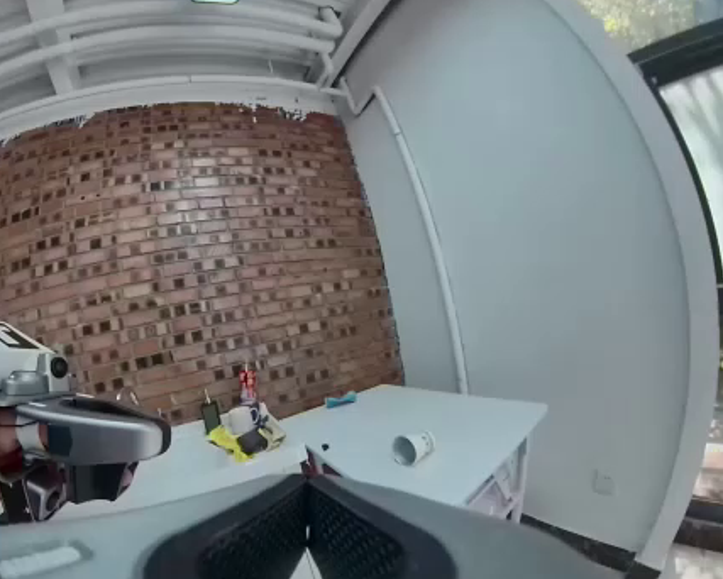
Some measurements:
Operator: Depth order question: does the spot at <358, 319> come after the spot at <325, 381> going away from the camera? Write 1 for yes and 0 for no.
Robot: 1
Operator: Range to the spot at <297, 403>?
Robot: Approx. 1.10 m.
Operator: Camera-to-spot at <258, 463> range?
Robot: Approx. 0.53 m.
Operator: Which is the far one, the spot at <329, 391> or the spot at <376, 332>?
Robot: The spot at <376, 332>.
